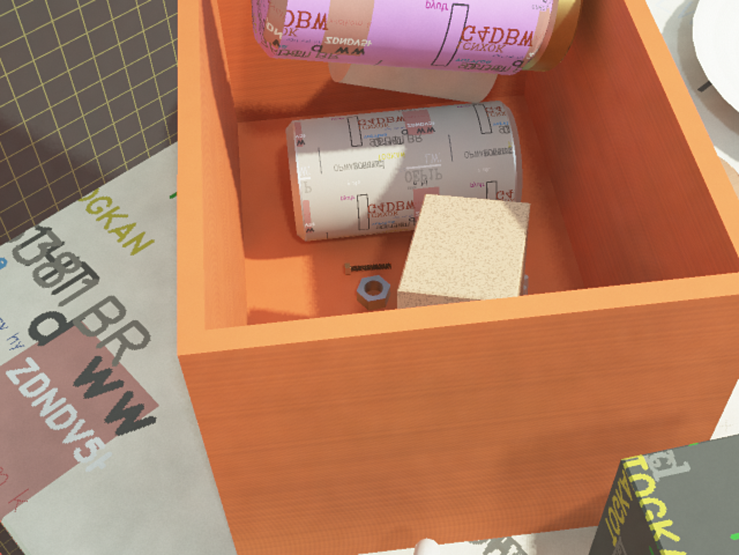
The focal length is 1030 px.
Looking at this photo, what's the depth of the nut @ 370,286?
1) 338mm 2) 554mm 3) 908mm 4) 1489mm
2)
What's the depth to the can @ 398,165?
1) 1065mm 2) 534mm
2)
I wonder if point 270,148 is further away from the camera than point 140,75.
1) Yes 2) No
2)
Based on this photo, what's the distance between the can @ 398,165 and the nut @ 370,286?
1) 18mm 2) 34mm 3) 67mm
3)
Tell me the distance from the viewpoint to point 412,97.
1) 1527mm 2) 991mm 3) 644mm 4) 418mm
3)
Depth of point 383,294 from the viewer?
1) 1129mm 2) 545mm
2)
